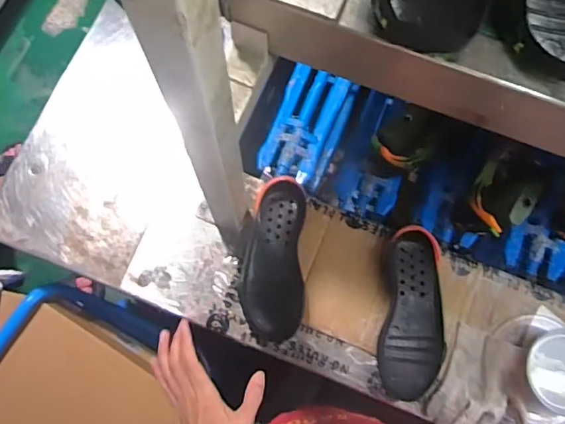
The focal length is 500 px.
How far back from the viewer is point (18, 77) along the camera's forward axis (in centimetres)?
173.3

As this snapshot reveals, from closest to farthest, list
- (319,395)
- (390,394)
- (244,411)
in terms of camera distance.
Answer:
(244,411) < (390,394) < (319,395)

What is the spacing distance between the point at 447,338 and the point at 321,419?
0.702 feet

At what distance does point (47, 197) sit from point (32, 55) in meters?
1.210

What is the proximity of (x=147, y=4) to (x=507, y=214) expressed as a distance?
22.50 inches

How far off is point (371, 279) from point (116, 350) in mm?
471

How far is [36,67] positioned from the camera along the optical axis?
176.9 centimetres

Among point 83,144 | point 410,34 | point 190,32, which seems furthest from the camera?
point 83,144

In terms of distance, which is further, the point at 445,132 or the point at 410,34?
the point at 445,132

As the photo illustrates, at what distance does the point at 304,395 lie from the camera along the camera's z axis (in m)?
1.484

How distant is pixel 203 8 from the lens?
29.2cm

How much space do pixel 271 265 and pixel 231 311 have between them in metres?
0.090

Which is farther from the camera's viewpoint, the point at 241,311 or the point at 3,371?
the point at 3,371

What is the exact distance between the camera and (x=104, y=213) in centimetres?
77.0

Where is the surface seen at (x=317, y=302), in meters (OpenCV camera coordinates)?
(0.051, 0.131, 0.730)

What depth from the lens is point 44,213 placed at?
0.766 meters

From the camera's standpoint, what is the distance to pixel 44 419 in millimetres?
851

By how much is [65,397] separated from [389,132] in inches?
27.34

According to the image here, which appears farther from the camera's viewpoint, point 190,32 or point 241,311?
point 241,311

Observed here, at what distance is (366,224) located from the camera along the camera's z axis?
2.483 feet

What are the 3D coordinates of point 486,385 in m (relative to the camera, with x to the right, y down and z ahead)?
(0.278, 0.237, 0.685)

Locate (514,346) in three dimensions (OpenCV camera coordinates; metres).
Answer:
(0.321, 0.186, 0.694)

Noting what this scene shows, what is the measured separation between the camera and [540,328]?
0.712m
